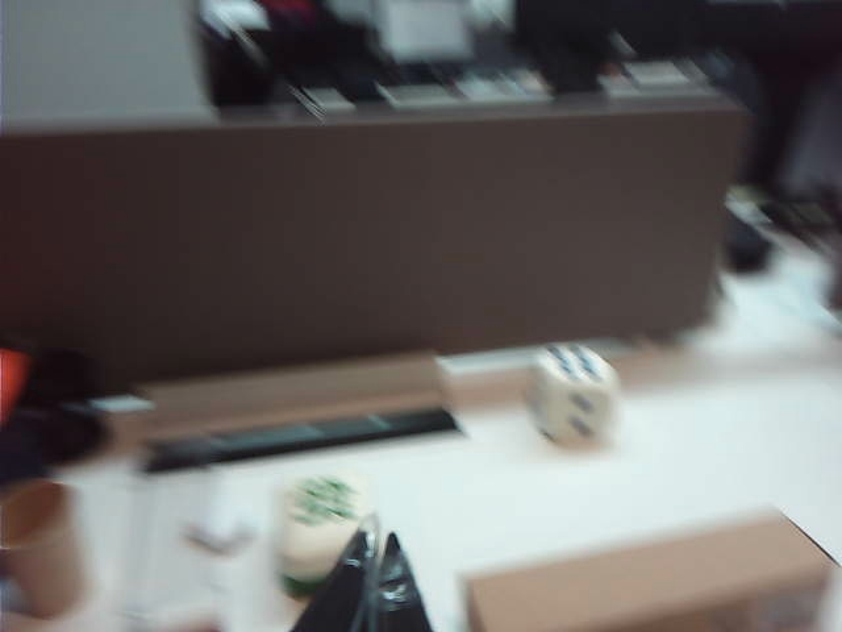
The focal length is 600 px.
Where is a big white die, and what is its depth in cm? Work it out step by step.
Pixel: (574, 394)
Edge pixels: (574, 345), (574, 443)
Span in the image = 443 − 345 = 98 px
Physical span ≈ 11.5 cm
Depth = focal length × physical span ÷ span in the image = 600 × 11.5 ÷ 98 = 70.4 cm
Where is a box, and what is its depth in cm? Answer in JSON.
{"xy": [755, 576], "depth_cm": 45.3}
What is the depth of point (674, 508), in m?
0.60
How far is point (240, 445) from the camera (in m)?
0.70
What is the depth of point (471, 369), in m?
0.84
